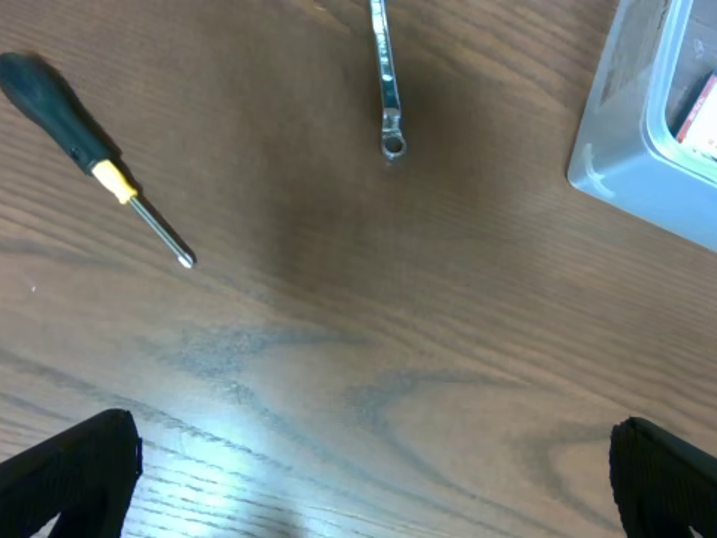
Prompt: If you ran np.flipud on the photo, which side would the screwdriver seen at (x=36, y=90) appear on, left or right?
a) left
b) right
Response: a

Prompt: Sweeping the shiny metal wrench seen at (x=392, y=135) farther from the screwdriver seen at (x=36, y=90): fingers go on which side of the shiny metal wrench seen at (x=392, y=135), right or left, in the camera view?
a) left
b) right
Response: a

